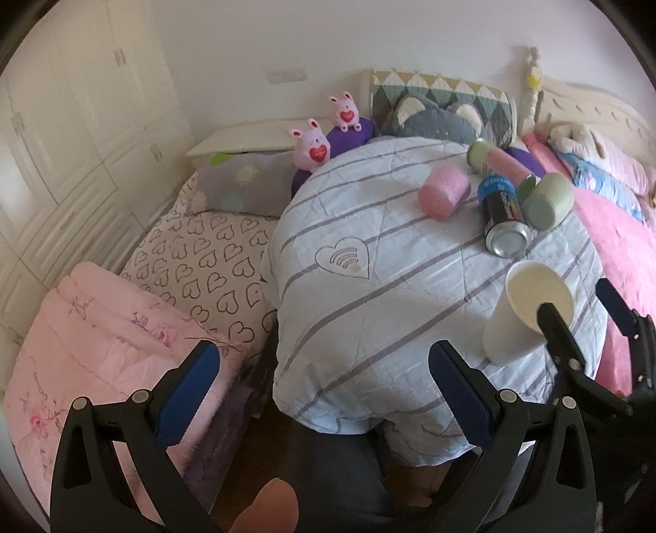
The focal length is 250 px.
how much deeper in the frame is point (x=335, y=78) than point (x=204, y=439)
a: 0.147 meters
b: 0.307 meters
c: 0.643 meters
c: 0.643 meters
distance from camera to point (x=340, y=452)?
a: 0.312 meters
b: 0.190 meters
a: 0.312 meters
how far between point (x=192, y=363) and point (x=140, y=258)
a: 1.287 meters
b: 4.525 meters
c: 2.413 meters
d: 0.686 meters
a: 1.287 meters
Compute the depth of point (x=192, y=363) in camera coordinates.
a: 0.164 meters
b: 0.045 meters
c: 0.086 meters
c: 0.086 meters
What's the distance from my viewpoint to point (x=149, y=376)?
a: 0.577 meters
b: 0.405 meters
b: 0.405 meters
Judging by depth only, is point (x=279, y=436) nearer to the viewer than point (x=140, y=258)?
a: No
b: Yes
b: Yes
